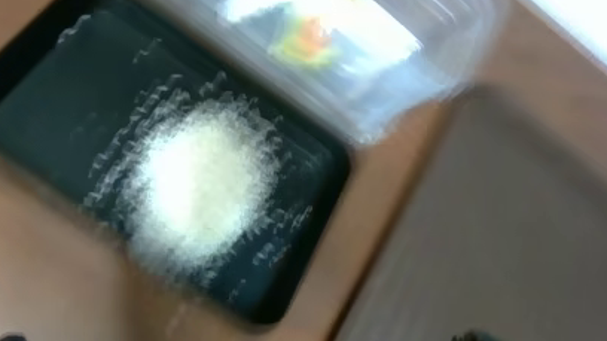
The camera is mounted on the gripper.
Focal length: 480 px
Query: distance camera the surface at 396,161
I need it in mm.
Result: 489 millimeters.
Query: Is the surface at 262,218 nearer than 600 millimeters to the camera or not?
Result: Yes.
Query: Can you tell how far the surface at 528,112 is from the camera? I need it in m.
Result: 0.582 meters.
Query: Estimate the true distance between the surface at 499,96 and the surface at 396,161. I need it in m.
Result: 0.172 meters.
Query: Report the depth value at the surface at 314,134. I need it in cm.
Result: 45.2 centimeters.
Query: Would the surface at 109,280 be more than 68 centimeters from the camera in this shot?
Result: No.
